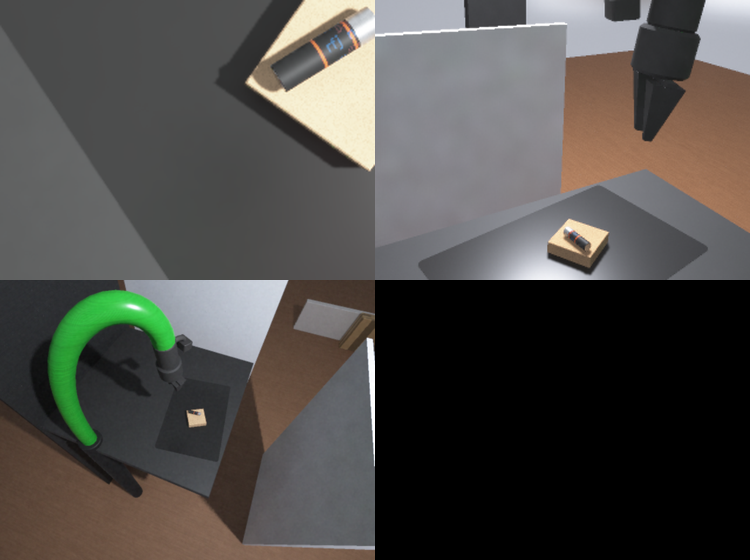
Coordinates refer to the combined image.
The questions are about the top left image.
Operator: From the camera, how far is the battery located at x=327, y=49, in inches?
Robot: 12.4
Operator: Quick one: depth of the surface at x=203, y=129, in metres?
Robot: 0.355
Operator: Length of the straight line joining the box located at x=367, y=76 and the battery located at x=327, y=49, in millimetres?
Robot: 27
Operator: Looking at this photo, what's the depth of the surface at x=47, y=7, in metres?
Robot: 0.358
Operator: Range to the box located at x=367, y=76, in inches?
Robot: 13.0
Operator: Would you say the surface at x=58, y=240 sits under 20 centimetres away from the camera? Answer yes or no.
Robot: no
